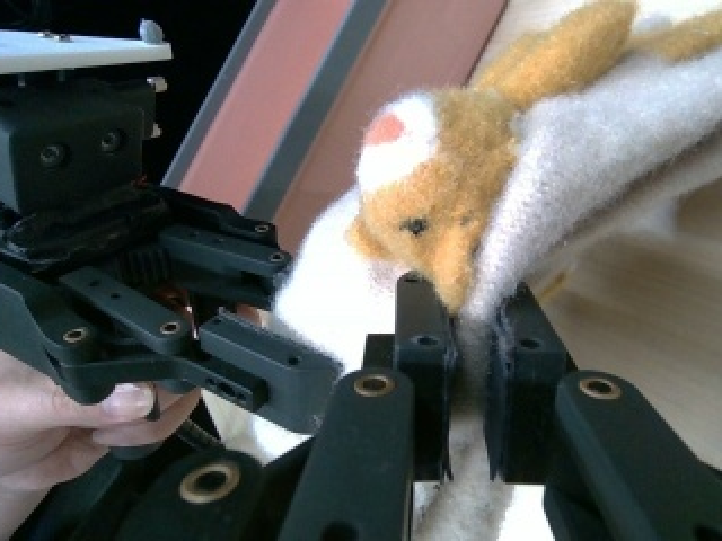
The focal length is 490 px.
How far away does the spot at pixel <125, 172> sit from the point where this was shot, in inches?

The distance between the lens and the spot at pixel <125, 172> is 7.2 in.

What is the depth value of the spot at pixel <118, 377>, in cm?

The depth of the spot at pixel <118, 377> is 13.2 cm.

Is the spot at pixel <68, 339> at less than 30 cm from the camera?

yes

